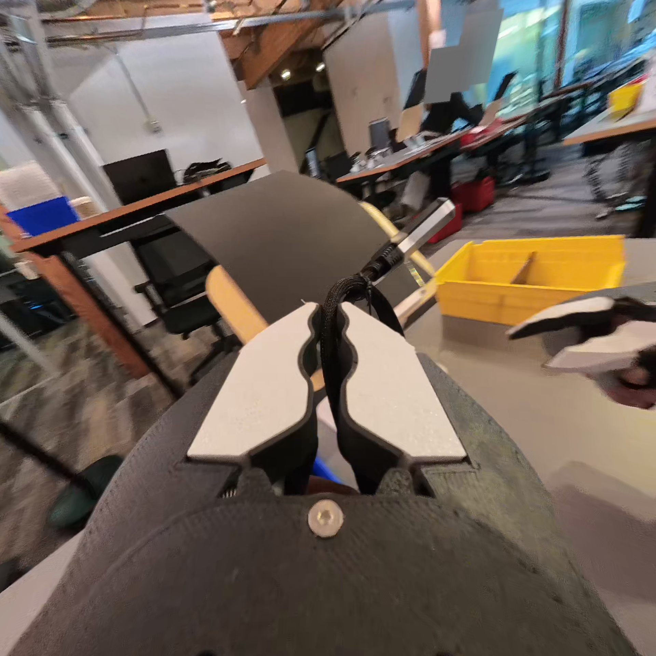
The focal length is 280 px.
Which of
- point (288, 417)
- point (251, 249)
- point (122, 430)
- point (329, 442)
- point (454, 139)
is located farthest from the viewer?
point (454, 139)

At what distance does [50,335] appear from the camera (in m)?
4.797

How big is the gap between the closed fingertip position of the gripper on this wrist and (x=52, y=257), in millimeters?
2654

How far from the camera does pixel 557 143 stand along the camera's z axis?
460.0cm

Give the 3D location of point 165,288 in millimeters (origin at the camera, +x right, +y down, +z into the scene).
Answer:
(-1152, -282, 1947)

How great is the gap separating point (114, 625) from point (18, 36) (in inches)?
145.63

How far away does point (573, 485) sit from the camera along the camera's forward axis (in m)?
0.324

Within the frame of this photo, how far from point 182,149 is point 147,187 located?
3.105 metres

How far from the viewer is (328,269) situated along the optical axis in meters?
0.446

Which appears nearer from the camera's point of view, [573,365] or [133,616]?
[133,616]

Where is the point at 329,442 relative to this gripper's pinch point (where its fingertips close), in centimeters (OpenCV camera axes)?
(0.3, 20.9, 33.5)

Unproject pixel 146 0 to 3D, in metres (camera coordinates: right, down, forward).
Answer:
(-1.825, -3.286, 2.761)

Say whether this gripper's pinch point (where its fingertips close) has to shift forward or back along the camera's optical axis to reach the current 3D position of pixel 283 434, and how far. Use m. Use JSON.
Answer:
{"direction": "back", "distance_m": 0.076}

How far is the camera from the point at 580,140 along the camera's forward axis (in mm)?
1387

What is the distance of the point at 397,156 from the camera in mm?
2514

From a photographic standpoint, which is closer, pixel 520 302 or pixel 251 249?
pixel 251 249

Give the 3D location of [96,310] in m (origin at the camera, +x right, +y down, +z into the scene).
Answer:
(-1.794, -0.136, 2.130)

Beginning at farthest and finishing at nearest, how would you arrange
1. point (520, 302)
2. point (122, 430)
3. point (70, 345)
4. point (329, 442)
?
point (70, 345) → point (122, 430) → point (520, 302) → point (329, 442)

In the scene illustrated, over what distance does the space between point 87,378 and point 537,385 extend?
3.679 m

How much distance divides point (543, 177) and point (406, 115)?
2243mm

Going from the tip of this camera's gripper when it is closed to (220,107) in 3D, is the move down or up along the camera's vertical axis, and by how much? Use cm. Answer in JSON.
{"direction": "up", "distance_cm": 316.6}

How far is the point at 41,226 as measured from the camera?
1.136m

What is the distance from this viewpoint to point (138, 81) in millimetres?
3367

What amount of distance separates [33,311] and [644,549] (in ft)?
23.569

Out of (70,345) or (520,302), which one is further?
(70,345)

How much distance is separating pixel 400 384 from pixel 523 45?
750.3 cm

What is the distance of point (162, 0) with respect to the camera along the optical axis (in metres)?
2.697
